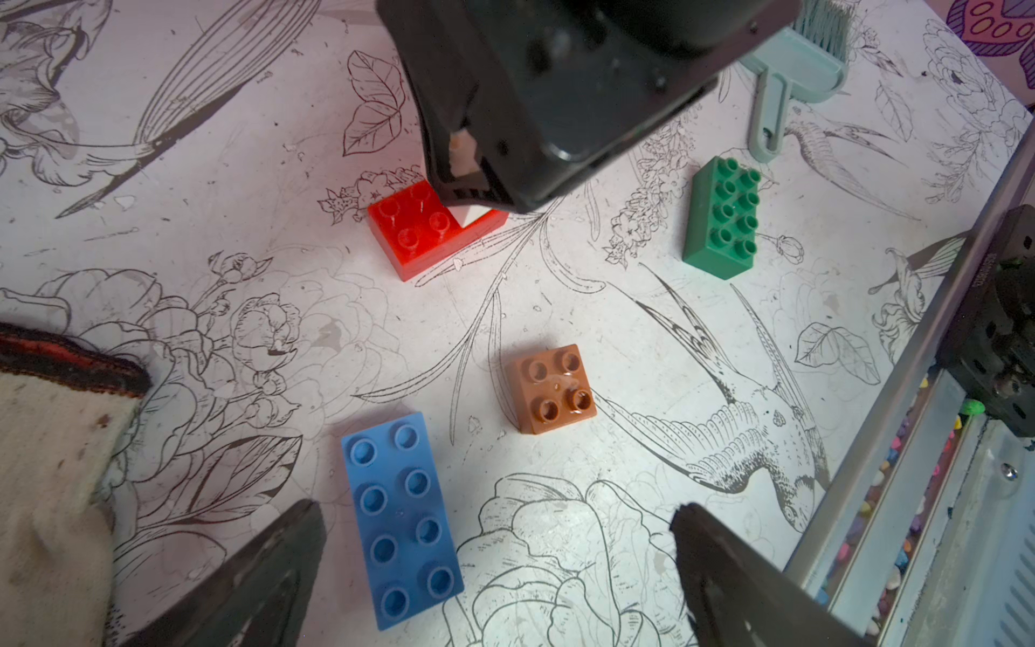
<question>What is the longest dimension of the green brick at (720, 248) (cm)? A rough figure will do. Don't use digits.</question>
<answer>Seven centimetres</answer>
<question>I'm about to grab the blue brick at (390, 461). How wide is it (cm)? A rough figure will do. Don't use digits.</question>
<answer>Three centimetres</answer>
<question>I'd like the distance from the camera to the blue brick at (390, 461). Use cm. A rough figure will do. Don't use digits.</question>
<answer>Fourteen centimetres</answer>
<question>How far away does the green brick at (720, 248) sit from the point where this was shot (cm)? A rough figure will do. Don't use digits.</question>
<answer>Twenty-one centimetres</answer>
